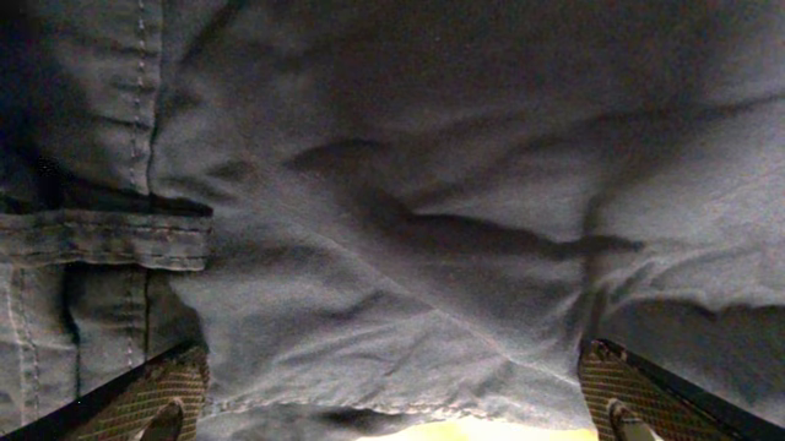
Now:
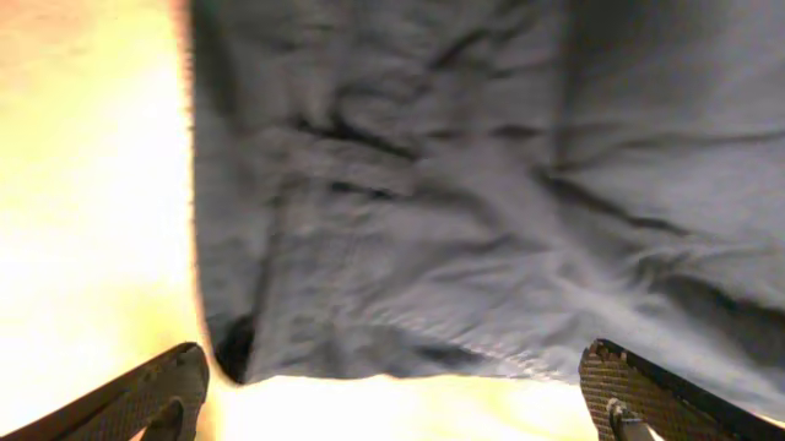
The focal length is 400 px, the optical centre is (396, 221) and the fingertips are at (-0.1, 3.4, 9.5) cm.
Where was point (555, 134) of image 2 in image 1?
[404, 145]
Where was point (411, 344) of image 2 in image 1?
[313, 412]
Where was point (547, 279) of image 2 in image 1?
[454, 330]
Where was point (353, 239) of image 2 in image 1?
[140, 334]
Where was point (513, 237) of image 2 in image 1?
[385, 293]
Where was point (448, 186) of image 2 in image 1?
[266, 240]
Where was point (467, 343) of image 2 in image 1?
[377, 407]
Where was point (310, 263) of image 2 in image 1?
[86, 377]
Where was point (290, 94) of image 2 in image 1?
out of view
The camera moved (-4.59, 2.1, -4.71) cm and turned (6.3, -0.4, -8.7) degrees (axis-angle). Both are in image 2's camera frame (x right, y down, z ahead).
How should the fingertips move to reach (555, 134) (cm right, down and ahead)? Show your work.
Match in image 1: (404, 145)
Lens distortion: small
Without the rotation = (404, 145) rotated by (-6.3, 0.4, 8.7) degrees = (415, 192)
Shift in x = 415 − 555 = -140 px
Pixels from centre = 415 − 396 = 19 px
Depth = (focal length × move right − pixels from centre × move ahead) ÷ shift = (400 × (-4.59) − 19 × (-4.71)) ÷ (-140) = (-1836 − (-89.49)) ÷ (-140) = -1746.51 ÷ (-140) = 12.5 cm
Right of the camera = (x − centre x) × depth ÷ focal length = (555 − 396) × 12.5 ÷ 400 = 5.0 cm
Down from the camera = (y − centre y) × depth ÷ focal length = (134 − 221) × 12.5 ÷ 400 = -2.7 cm
From the fingertips = (right, down, depth) − fingertips = (5.0, -2.7, 12.5) − (-0.1, 3.4, 9.5) = (5.1, -6.1, 3.0) cm
If I closed now, would that point be between the fingertips? no
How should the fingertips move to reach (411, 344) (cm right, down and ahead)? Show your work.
Match in image 1: (313, 412)
Lens distortion: small
Without the rotation = (313, 412) rotated by (-6.3, 0.4, 8.7) degrees = (278, 453)
Shift in x = 278 − 411 = -133 px
Pixels from centre = 278 − 396 = -118 px
Depth = (focal length × move right − pixels from centre × move ahead) ÷ shift = (400 × (-4.59) − (-118) × (-4.71)) ÷ (-133) = (-1836 − 555.78) ÷ (-133) = -2391.78 ÷ (-133) = 18.0 cm
Right of the camera = (x − centre x) × depth ÷ focal length = (411 − 396) × 18.0 ÷ 400 = 0.7 cm
Down from the camera = (y − centre y) × depth ÷ focal length = (344 − 221) × 18.0 ÷ 400 = 5.5 cm
From the fingertips = (right, down, depth) − fingertips = (0.7, 5.5, 18.0) − (-0.1, 3.4, 9.5) = (0.8, 2.1, 8.5) cm
If I closed now, would that point be between the fingertips? no
